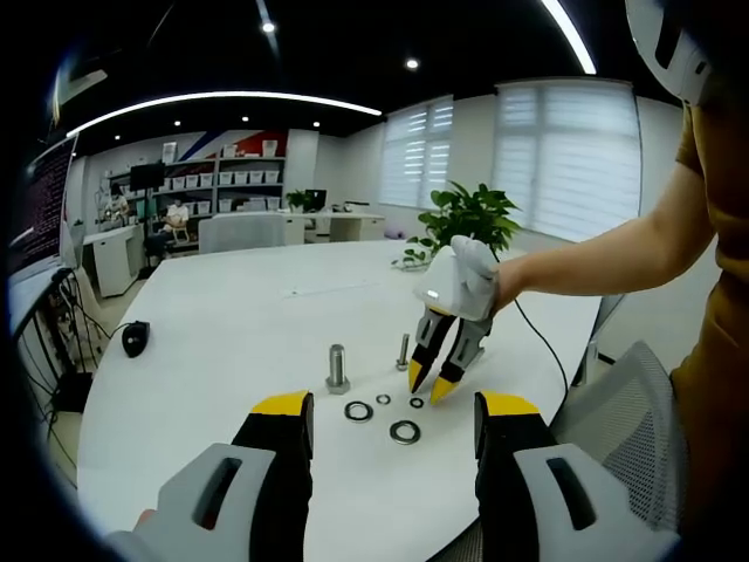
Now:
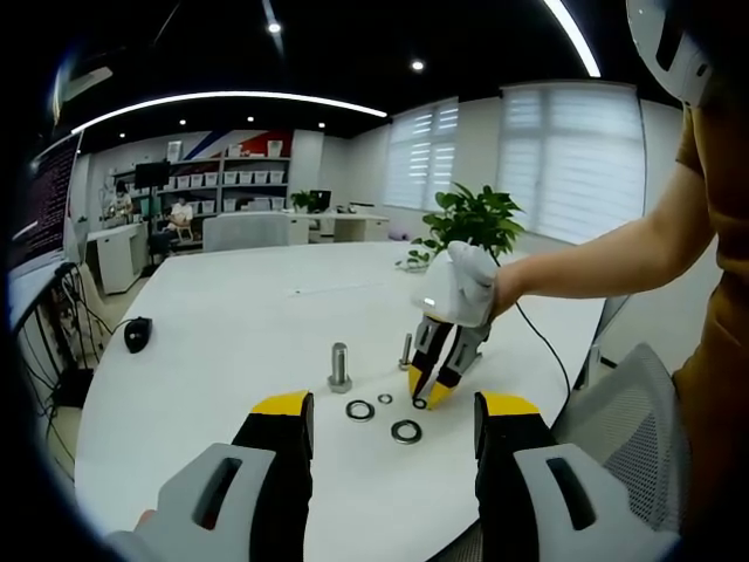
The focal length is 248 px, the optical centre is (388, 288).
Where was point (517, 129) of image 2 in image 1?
[513, 126]
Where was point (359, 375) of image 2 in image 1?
[357, 376]
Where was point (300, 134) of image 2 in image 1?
[295, 133]
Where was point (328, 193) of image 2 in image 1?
[323, 192]
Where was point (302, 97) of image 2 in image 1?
[297, 97]
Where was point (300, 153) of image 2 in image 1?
[295, 153]
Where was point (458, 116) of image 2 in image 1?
[453, 114]
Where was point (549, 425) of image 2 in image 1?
[548, 424]
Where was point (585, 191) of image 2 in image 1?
[581, 188]
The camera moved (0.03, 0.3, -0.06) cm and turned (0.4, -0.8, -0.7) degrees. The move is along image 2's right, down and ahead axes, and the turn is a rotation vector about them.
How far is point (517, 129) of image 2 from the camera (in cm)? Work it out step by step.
Match in image 1: (513, 126)
Lens distortion: too large to triangulate
Estimated depth ≈ 199.5 cm
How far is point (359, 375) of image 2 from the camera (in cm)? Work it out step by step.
Match in image 1: (357, 376)
Lens distortion: small
Corrected for the turn = (357, 376) rotated by (-0.4, 0.8, 0.7) degrees = (359, 377)
Shift in y = 377 - 375 = 2 px, too small to triangulate
Estimated depth ≈ 34.2 cm
